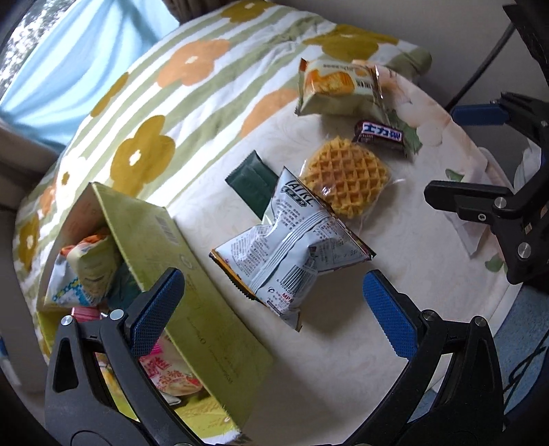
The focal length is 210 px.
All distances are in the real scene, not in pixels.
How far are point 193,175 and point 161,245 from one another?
32.4 centimetres

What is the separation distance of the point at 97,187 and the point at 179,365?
7.44 inches

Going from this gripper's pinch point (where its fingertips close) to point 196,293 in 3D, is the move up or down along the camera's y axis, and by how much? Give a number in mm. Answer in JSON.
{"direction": "down", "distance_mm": 41}

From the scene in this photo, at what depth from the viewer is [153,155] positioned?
1.693 ft

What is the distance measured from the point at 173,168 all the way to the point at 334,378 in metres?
0.549

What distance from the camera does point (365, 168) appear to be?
0.692 feet

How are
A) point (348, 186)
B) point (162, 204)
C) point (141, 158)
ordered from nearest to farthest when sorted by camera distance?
point (348, 186) < point (162, 204) < point (141, 158)

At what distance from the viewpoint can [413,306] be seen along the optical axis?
0.220ft

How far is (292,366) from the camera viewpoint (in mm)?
196

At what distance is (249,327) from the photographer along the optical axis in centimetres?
21.4

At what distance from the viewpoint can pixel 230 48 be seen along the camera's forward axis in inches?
22.31

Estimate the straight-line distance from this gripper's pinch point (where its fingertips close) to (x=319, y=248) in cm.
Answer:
4.2

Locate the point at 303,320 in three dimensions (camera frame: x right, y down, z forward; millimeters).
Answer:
(32, 121, 207)

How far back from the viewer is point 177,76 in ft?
1.881

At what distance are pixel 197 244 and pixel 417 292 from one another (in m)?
0.273

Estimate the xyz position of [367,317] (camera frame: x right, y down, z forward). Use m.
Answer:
(0.103, 0.119, 0.197)

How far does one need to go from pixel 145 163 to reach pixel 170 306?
0.559 m

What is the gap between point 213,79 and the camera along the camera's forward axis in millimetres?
548

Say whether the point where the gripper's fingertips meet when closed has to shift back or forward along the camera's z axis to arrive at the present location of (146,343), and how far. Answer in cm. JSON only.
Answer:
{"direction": "back", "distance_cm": 7.0}

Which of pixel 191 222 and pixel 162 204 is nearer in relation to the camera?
pixel 191 222

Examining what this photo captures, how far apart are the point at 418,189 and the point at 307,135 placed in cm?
15.7

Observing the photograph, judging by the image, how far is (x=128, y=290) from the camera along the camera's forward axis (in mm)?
167

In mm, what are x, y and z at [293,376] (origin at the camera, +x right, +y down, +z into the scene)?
(22, 198, 193)

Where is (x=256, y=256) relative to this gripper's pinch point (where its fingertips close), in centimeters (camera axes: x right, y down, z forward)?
(-1.4, 0.3, 3.7)

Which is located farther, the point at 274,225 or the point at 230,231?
the point at 230,231

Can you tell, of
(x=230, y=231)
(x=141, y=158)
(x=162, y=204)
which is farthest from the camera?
(x=141, y=158)

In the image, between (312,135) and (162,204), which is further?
(162,204)
